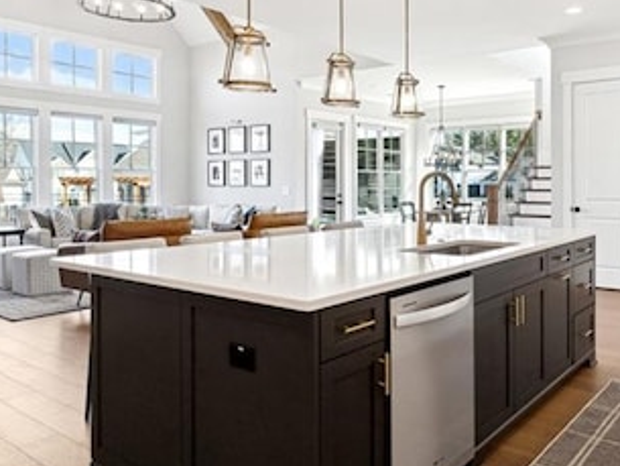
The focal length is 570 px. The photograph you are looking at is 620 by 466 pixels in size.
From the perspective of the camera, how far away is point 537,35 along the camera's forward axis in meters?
5.73

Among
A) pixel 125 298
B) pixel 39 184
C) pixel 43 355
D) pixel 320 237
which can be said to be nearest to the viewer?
pixel 125 298

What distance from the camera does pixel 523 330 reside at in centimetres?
267

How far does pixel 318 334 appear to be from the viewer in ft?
5.28

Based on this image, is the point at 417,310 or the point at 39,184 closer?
the point at 417,310

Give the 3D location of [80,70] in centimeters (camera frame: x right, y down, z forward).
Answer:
(-349, -258, 955)

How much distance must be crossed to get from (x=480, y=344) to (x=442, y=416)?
0.40 metres

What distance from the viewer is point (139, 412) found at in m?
2.22

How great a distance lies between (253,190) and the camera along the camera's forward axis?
9.80 m

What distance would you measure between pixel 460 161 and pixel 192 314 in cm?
1106

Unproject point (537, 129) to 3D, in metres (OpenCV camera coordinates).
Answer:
(3.92, -1.78, 9.21)

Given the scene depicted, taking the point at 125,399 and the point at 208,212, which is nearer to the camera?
the point at 125,399

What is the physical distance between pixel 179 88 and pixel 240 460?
9624 millimetres

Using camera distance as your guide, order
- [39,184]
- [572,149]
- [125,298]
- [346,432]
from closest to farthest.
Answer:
1. [346,432]
2. [125,298]
3. [572,149]
4. [39,184]

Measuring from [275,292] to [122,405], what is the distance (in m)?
0.97

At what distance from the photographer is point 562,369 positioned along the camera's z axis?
3070 millimetres

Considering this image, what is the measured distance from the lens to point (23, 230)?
8.08m

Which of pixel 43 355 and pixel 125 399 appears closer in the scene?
pixel 125 399

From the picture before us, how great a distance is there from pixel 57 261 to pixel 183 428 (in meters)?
1.10

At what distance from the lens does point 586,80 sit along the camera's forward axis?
5.78m

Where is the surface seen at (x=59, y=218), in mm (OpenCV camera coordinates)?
(-3153, -212, 8069)

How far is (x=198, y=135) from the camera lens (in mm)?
10671

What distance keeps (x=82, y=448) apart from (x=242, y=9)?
4182 millimetres
